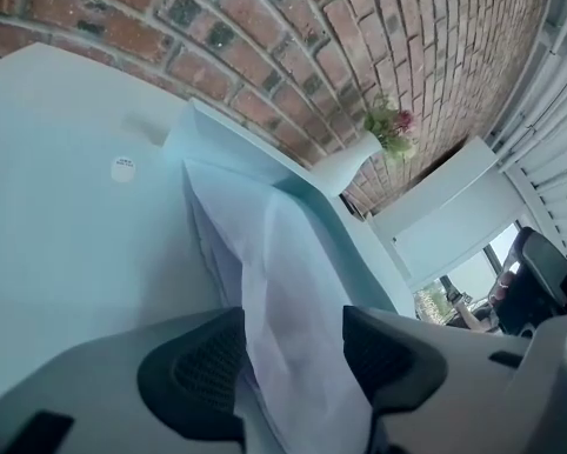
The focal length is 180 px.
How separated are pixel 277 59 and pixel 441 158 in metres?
1.711

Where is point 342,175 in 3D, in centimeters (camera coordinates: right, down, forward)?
(14.8, -12.9, 41.9)

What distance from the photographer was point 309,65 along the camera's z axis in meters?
0.270

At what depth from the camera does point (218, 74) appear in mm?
232

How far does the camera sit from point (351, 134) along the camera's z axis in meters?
0.505

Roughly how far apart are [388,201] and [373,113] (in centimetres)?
146.1

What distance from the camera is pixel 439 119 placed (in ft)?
2.014

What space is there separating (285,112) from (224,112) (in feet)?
0.442

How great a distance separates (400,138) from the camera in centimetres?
33.3

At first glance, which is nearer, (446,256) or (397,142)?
(397,142)

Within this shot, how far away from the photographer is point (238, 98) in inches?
11.18

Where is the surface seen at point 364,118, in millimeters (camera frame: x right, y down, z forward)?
(241, -333, 456)

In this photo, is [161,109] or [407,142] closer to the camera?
[161,109]

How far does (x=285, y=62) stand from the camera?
0.830 ft

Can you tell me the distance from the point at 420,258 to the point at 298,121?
2.307 meters

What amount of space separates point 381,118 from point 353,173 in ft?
0.505

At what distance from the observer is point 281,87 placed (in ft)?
0.973

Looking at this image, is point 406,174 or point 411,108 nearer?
point 411,108

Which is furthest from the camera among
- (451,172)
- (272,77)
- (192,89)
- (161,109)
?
(451,172)

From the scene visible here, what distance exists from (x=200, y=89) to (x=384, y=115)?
1.281 feet

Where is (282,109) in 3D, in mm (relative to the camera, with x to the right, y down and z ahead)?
(-4, -256, 345)

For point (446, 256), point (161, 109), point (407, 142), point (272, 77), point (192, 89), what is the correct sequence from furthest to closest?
point (446, 256) > point (407, 142) > point (272, 77) > point (192, 89) > point (161, 109)

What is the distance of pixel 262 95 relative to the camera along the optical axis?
29.9 cm
